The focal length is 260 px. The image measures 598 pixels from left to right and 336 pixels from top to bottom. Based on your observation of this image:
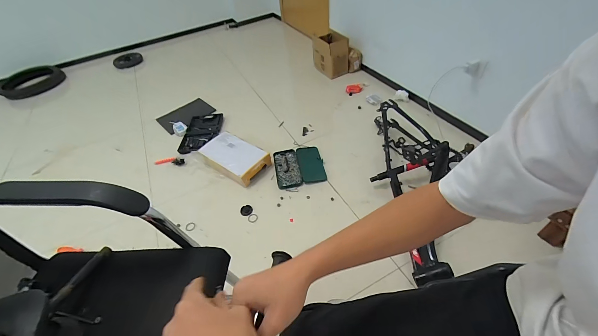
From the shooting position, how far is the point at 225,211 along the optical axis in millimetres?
1203

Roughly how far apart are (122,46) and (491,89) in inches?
105.47

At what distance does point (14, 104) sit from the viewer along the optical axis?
198.4 centimetres

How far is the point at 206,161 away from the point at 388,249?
1.230 meters

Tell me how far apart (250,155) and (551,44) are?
1.443 m

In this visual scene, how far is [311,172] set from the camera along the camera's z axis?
1310 mm

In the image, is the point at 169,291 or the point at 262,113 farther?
the point at 262,113

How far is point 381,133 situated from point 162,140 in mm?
1223

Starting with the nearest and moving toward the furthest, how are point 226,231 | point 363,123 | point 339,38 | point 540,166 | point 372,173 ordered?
point 540,166, point 226,231, point 372,173, point 363,123, point 339,38

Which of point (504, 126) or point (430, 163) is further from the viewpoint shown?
point (430, 163)

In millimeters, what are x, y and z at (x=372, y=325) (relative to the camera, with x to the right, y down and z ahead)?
(116, 249, 417)

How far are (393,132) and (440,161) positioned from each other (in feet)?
1.118

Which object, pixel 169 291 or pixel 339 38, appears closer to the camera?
pixel 169 291

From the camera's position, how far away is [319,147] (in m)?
1.483

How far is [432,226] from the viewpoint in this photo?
0.353 m

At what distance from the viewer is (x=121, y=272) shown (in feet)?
1.815

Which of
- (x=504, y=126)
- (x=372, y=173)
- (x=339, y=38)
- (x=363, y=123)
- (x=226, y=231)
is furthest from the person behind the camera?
(x=339, y=38)

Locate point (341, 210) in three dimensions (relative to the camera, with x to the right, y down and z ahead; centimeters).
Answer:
(18.4, 18.6, 114.1)

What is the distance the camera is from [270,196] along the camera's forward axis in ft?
4.053

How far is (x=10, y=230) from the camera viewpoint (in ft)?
3.607

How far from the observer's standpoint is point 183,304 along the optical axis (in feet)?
0.824

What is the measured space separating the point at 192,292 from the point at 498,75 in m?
1.532

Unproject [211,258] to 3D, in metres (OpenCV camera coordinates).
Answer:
(-0.193, 0.199, 0.581)
